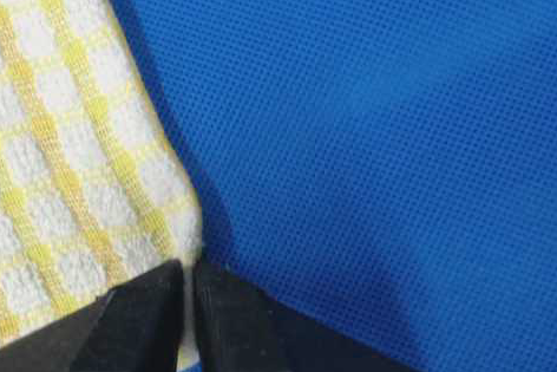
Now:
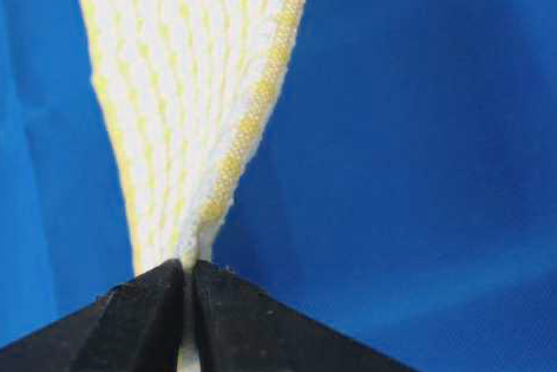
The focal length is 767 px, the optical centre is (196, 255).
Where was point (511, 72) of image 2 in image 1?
out of view
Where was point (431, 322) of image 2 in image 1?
[381, 125]
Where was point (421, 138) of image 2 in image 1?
out of view
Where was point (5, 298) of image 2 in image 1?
out of view
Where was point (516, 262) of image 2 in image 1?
[514, 6]
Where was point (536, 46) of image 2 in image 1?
out of view
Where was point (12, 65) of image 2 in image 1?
out of view
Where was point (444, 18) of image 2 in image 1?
out of view
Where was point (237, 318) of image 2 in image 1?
on the gripper
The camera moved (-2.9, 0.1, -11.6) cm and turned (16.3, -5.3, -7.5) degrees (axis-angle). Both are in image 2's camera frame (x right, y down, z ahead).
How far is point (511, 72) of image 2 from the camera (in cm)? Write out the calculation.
Same point in image 1: out of view, so can't triangulate
Estimated depth ~ 31.1 cm
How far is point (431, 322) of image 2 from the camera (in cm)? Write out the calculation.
Same point in image 1: (381, 125)
Lens distortion: small
Corrected for the turn = (381, 125) rotated by (-16.3, 5.3, 7.5) degrees = (459, 375)
Parallax in y = 375 - 322 = 53 px
Pixels from centre = 375 - 255 = 120 px
Depth = (focal length * move down - pixels from centre * move ahead) / parallax = (767 * 0.1 - 120 * (-11.6)) / 53 = (76.7 - (-1392)) / 53 = 1468.7 / 53 = 27.7 cm
